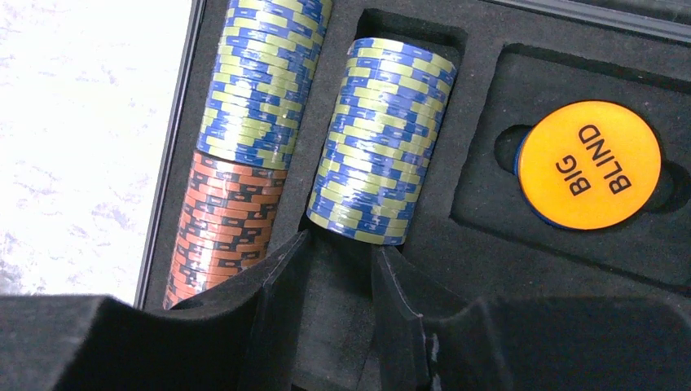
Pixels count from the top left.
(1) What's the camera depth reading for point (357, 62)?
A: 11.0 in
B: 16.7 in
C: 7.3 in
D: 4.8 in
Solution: D
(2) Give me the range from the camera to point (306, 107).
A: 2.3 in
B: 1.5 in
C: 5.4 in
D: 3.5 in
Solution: C
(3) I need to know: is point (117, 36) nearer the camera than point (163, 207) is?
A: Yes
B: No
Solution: B
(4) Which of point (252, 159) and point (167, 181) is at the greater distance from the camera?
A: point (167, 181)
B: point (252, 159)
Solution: A
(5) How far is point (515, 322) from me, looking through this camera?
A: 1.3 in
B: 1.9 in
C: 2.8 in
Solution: A
